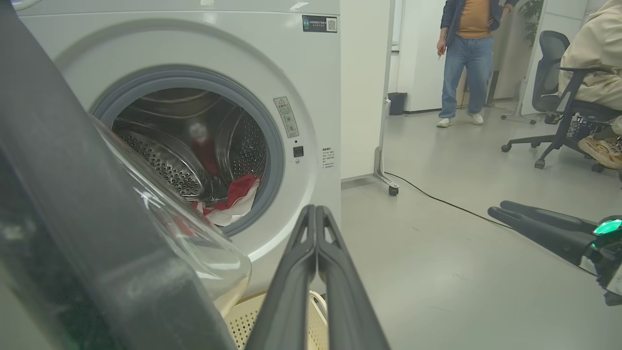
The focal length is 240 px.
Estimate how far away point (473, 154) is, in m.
1.701
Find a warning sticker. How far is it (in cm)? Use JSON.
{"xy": [282, 102], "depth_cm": 40.9}
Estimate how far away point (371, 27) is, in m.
0.943
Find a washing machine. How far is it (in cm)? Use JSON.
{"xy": [161, 60], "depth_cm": 32.9}
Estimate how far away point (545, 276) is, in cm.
74.5
